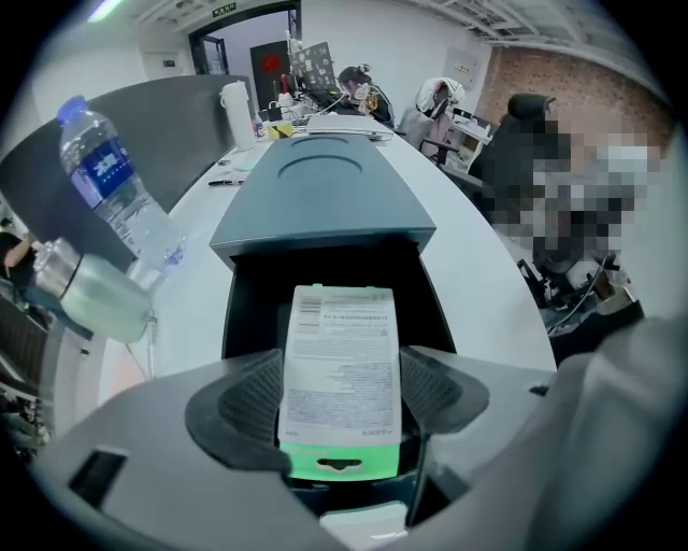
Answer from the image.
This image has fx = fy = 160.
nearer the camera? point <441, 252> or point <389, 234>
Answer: point <389, 234>
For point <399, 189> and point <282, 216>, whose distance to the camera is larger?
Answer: point <399, 189>
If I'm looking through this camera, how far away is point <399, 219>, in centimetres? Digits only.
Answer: 10.1
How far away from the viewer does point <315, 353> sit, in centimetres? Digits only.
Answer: 9.3
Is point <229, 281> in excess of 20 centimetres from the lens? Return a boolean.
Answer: False
